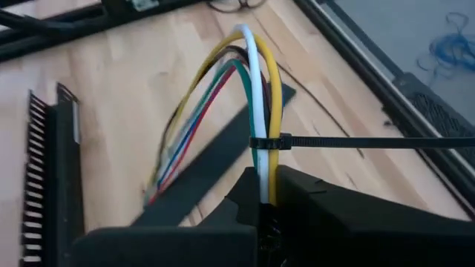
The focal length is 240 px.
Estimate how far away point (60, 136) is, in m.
0.377
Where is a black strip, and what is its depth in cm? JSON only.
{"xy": [165, 212], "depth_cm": 33.5}
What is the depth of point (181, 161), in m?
0.373
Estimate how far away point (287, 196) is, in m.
0.074
